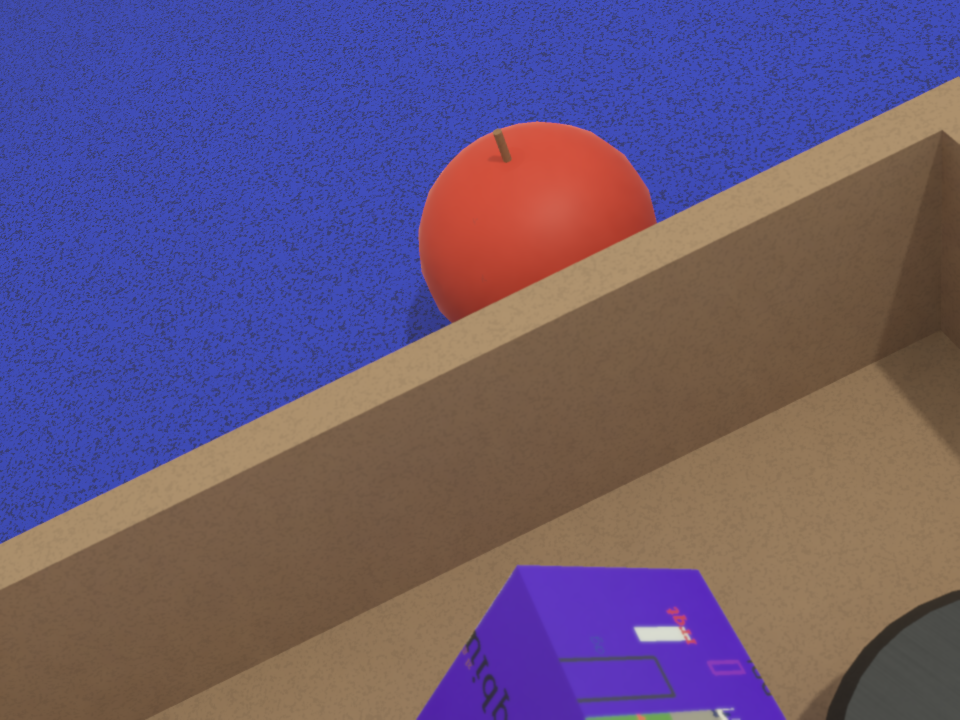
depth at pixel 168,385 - 39 cm
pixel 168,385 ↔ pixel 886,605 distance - 25 cm
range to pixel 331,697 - 29 cm
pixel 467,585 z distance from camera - 30 cm
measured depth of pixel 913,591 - 27 cm
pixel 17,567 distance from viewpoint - 26 cm
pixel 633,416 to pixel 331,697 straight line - 11 cm
